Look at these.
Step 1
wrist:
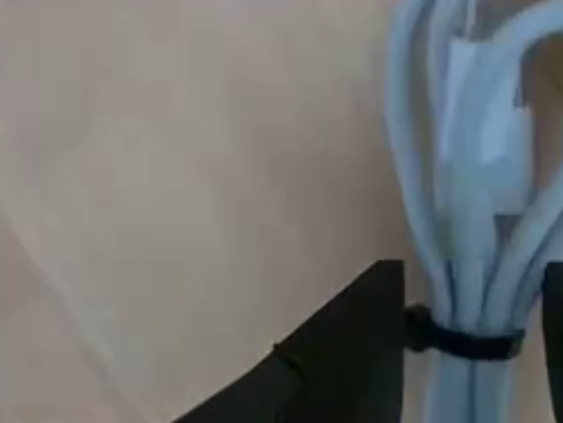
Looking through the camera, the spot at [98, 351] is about 144 mm away.
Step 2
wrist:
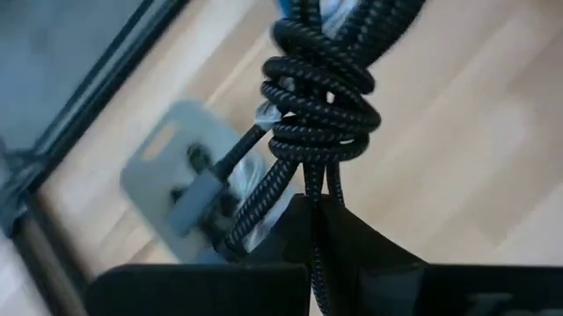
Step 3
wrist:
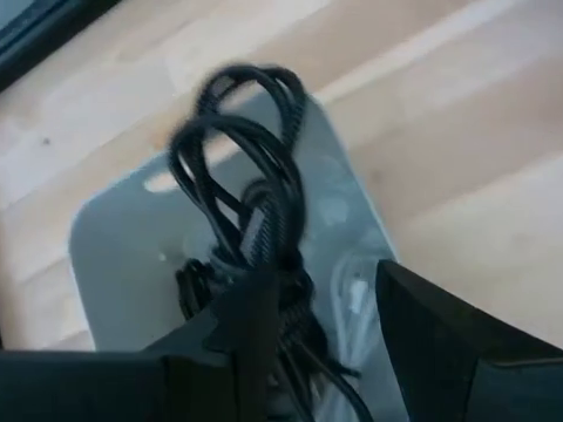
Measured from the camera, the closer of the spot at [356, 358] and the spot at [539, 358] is the spot at [539, 358].
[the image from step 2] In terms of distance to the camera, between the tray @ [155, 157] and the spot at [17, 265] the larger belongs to the spot at [17, 265].
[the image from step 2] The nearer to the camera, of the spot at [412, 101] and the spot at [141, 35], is the spot at [412, 101].
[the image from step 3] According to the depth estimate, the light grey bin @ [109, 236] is 197 mm from the camera.
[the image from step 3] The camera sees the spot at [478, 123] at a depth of 201 mm.
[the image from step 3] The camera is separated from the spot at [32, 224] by 312 mm.
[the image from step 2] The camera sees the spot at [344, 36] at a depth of 91 mm.
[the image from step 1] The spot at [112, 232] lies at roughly 139 mm from the camera.
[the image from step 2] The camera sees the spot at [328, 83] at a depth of 90 mm.
